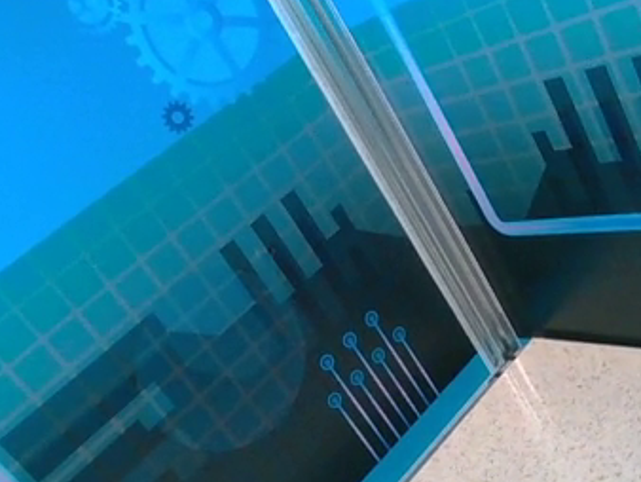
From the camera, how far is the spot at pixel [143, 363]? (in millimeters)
695 mm.
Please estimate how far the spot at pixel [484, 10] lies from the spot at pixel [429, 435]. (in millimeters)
451 mm.
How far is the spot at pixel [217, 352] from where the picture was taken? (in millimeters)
733 mm.
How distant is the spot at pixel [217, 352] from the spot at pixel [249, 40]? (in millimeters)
311 mm.
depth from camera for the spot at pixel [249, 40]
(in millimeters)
763 mm.
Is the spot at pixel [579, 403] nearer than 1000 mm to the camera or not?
Yes.
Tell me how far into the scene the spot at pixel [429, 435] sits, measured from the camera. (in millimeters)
823 mm.
